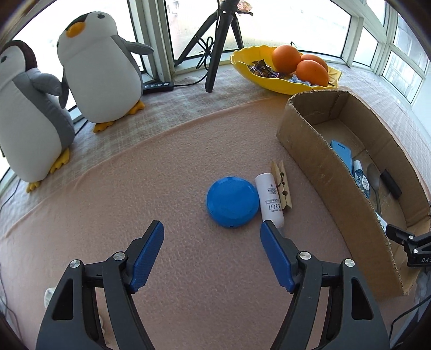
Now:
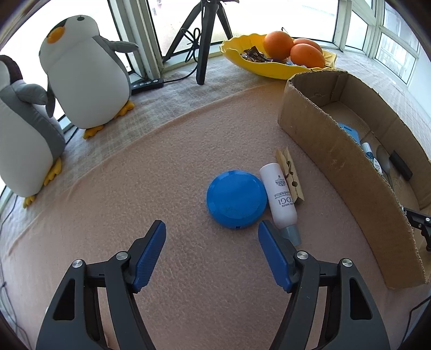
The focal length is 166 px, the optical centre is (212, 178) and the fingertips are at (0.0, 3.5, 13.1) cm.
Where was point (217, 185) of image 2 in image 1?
[216, 188]
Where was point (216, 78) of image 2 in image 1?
[224, 87]
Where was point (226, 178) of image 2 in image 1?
[225, 183]
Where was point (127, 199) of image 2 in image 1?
[134, 194]
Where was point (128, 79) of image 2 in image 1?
[141, 79]
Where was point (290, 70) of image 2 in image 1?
[294, 86]
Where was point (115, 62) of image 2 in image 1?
[130, 62]
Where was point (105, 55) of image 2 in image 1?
[121, 55]
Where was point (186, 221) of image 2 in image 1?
[186, 217]
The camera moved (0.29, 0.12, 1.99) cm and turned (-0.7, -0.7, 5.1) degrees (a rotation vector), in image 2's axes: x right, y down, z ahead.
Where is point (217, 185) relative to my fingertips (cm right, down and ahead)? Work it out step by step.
In image 1: (216, 188)
Lens distortion: small
Corrected for the turn = (216, 188) rotated by (0.7, 0.7, -5.1) degrees = (219, 185)
Disparity in x = 219 − 217 = 2 px, too small to triangulate
Depth by eye ≈ 13.5 cm
Right of the camera = (x − centre x) × depth / focal length = (217 − 212) × 13.5 / 166 = 0.4 cm
Down from the camera = (y − centre y) × depth / focal length = (185 − 178) × 13.5 / 166 = 0.6 cm
Offset = (right, down, depth) − fingertips = (0.4, 0.6, 13.5) − (0.0, 3.5, 13.1) = (0.4, -2.9, 0.4) cm
Between the fingers? no
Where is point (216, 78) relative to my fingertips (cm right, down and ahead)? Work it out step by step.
In image 1: (224, 87)
Lens distortion: too large to triangulate
Depth by eye ≈ 25.1 cm
Right of the camera ≈ 0.8 cm
Down from the camera ≈ -17.5 cm
Offset = (right, down, depth) − fingertips = (0.8, -17.5, 25.1) − (0.0, 3.5, 13.1) = (0.8, -21.0, 12.0) cm
Between the fingers? no
